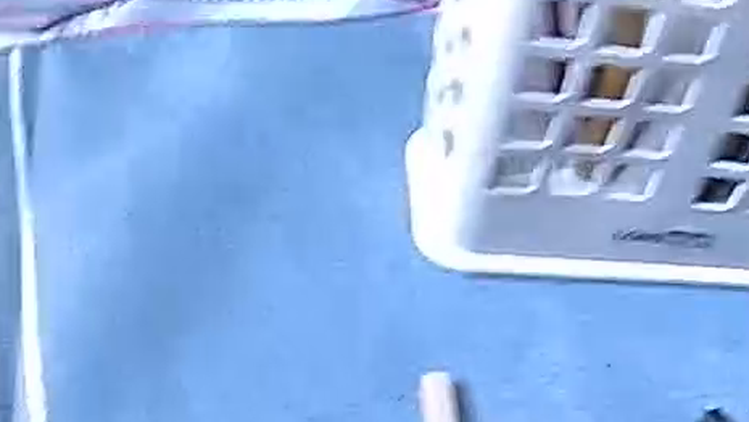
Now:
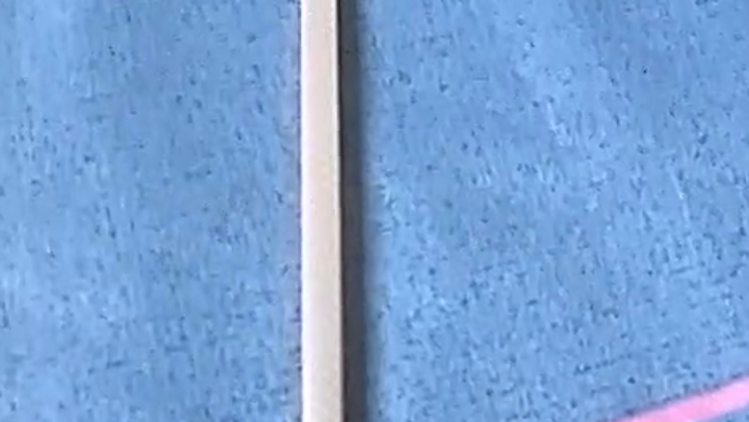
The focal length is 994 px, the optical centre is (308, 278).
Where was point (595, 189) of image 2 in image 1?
out of view
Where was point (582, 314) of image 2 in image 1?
out of view
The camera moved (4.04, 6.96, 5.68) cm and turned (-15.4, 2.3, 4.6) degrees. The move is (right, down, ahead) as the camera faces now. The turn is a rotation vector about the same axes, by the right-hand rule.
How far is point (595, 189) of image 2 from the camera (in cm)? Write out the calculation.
In image 1: out of view, so can't triangulate
Depth by eye ≈ 16.6 cm
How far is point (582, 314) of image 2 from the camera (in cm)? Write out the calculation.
In image 1: out of view, so can't triangulate
Depth by eye ≈ 15.5 cm
